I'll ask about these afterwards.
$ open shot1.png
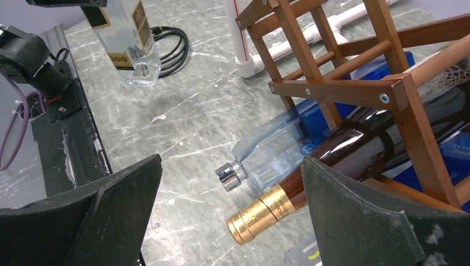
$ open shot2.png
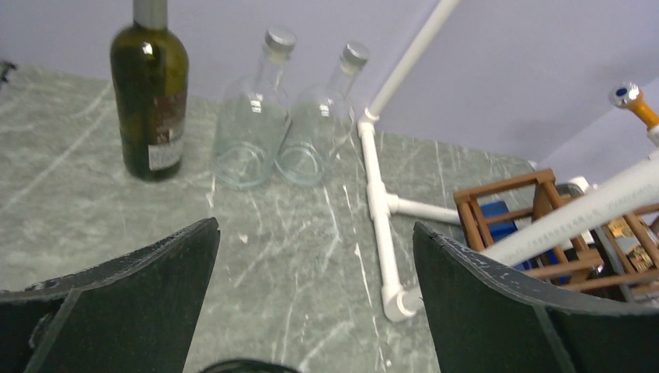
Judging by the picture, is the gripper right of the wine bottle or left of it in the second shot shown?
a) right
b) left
a
